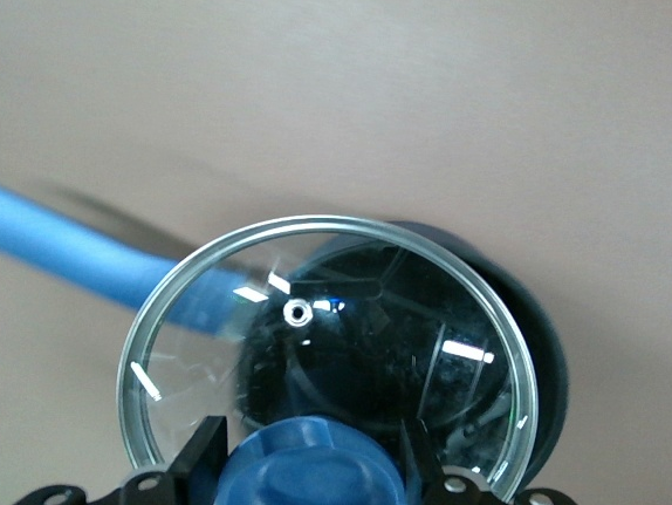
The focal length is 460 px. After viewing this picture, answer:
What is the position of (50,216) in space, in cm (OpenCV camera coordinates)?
(-13.6, -1.7, 21.7)

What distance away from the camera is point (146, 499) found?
104mm

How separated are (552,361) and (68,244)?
10.65 inches

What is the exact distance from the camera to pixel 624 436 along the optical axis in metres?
0.306

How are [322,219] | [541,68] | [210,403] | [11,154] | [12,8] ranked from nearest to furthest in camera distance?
[322,219] → [210,403] → [541,68] → [12,8] → [11,154]

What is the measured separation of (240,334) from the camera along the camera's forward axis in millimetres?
209

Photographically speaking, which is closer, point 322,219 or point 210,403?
point 322,219

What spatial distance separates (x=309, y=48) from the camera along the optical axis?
0.874ft

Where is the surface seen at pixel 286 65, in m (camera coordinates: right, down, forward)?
(-0.029, -0.110, 0.270)

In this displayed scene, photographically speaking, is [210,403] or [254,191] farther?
[254,191]

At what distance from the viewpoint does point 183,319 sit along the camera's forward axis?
0.661 ft

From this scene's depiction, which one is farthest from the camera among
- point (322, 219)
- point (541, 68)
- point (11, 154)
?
point (11, 154)

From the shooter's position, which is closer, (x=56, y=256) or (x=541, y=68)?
(x=56, y=256)

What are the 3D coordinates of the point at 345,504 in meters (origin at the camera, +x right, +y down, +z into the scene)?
(0.003, 0.081, 0.142)

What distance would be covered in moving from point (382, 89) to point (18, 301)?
0.294 metres

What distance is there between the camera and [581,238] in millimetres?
277

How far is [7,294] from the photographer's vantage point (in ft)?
1.068

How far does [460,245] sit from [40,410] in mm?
338

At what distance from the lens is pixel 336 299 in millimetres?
203

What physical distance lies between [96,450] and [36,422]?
51mm

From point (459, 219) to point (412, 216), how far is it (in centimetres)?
2.9

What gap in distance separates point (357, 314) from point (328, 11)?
0.175 m

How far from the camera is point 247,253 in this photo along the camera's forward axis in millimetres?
211
